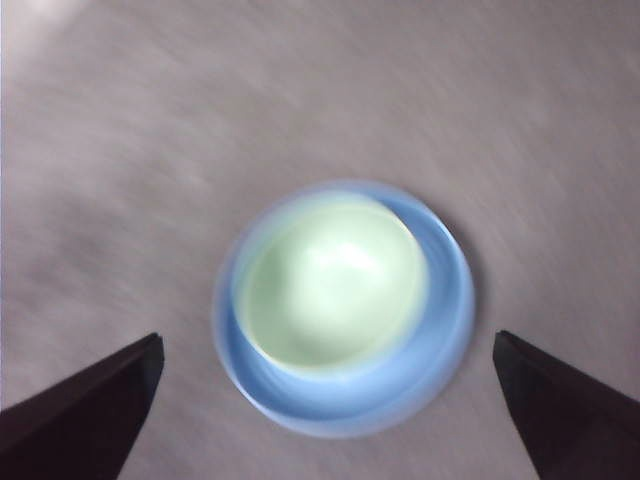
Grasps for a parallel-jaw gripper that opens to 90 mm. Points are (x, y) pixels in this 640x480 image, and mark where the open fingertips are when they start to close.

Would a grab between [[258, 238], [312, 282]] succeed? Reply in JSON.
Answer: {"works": true}

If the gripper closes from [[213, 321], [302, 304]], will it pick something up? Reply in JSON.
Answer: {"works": true}

